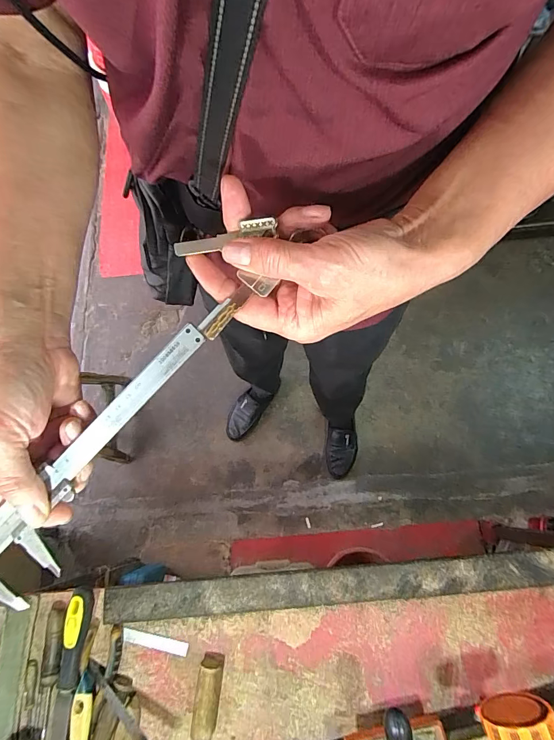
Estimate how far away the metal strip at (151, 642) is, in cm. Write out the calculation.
Opposite edges: (122, 634), (188, 651)
Real size ≈ 8.9 cm
Size in the image = √((188 - 122)² + (651 - 634)²) = 68 px
Focal length ≈ 370 px
Distance from the camera = focal length · real size / size in the image = 370 · 8.9 / 68 = 48.4 cm
